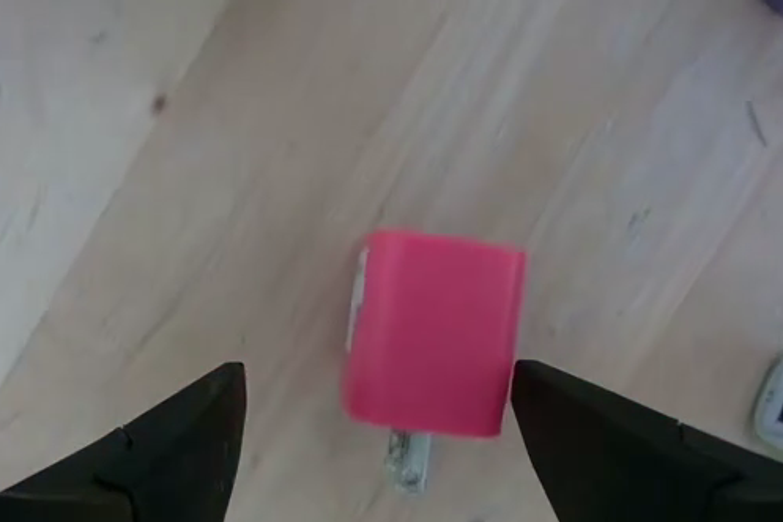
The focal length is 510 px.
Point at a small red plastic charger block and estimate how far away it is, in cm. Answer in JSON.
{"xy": [437, 314], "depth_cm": 9.9}
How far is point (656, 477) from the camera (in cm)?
6.6
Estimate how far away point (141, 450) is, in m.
0.068
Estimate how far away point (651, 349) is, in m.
0.140
